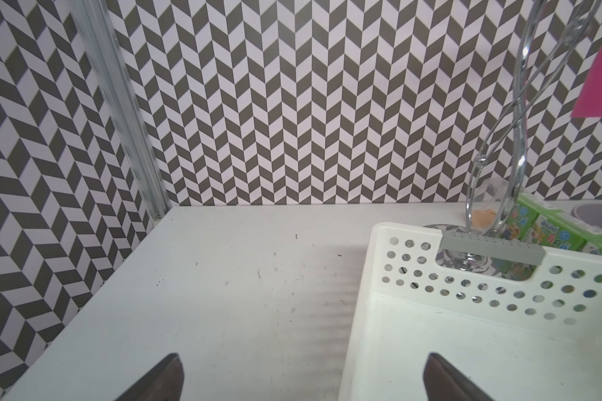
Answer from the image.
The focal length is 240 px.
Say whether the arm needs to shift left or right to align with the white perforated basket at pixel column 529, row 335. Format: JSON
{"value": "right"}
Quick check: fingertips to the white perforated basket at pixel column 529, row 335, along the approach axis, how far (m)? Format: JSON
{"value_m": 0.107}
